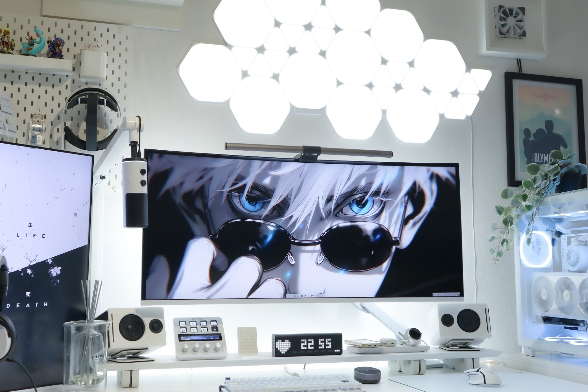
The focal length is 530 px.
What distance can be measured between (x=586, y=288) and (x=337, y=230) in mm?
807

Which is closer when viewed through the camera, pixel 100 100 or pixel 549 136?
pixel 100 100

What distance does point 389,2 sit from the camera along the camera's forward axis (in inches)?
84.1

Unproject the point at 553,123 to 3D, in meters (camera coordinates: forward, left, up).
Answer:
(2.28, -1.10, 0.31)

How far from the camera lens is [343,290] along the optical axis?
1.74 metres

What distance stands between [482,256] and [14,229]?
1.67m

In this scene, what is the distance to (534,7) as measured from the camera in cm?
231

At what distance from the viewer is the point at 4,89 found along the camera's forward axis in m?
1.69

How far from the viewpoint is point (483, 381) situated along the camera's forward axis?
1477mm

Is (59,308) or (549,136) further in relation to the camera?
(549,136)

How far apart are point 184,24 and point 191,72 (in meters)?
0.18

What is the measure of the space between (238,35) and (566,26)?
1474mm

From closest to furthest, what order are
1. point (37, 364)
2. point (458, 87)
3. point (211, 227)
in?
1. point (37, 364)
2. point (211, 227)
3. point (458, 87)

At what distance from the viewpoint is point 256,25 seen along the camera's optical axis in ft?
6.45

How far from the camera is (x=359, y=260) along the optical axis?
176 cm

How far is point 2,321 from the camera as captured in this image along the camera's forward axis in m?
1.03

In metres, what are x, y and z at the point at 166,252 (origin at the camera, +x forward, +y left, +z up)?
(1.59, 0.38, -0.17)

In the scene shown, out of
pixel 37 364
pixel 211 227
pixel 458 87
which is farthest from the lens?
pixel 458 87

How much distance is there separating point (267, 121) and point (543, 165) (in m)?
1.01

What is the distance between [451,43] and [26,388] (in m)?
1.93

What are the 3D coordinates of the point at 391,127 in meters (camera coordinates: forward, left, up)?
(2.09, -0.38, 0.27)

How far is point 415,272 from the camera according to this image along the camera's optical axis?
1790 millimetres

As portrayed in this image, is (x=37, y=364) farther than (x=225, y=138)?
No
